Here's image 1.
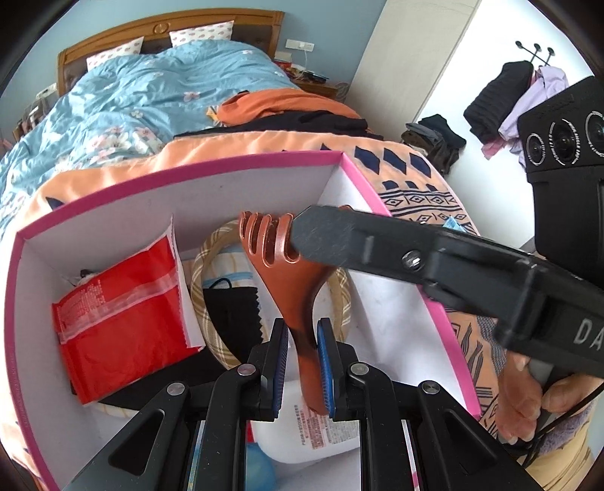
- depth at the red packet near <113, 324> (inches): 5.2
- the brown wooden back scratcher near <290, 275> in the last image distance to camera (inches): 3.7
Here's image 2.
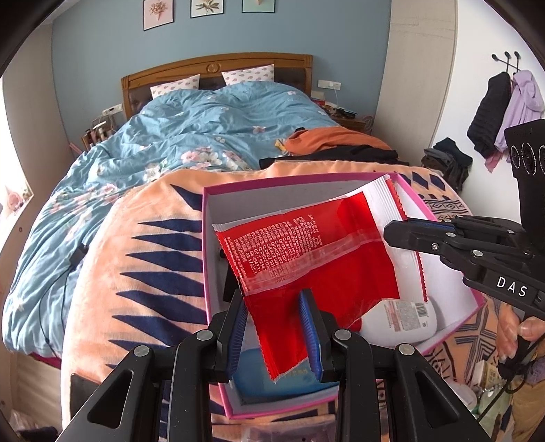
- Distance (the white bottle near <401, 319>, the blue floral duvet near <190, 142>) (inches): 34.4
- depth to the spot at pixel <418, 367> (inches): 1.9
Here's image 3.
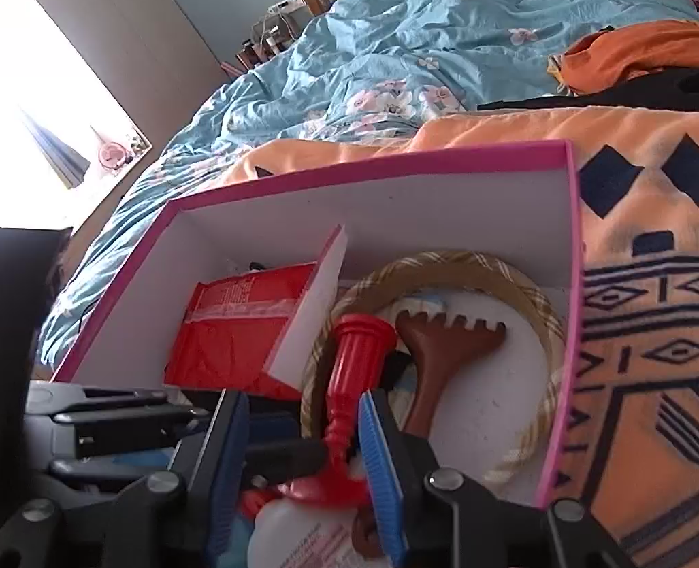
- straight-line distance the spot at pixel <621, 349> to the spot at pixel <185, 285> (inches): 12.5
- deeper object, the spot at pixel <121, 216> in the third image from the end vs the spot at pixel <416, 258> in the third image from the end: spot at pixel <121, 216> in the third image from the end
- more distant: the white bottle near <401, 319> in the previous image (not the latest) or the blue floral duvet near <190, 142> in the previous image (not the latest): blue floral duvet
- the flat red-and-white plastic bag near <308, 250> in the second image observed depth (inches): 5.0
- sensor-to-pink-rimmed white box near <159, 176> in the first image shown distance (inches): 4.9
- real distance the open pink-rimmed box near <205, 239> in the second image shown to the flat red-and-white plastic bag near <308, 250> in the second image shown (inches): 4.4
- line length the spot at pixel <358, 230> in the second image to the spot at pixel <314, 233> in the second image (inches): 1.4
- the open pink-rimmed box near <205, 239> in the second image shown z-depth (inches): 7.9
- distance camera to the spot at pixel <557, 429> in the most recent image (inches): 3.8
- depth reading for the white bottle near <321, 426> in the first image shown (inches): 5.7
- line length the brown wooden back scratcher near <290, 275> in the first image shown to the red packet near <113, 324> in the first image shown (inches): 6.1
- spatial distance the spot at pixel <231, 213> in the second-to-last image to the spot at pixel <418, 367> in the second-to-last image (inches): 10.5
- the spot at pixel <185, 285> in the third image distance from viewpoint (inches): 12.9
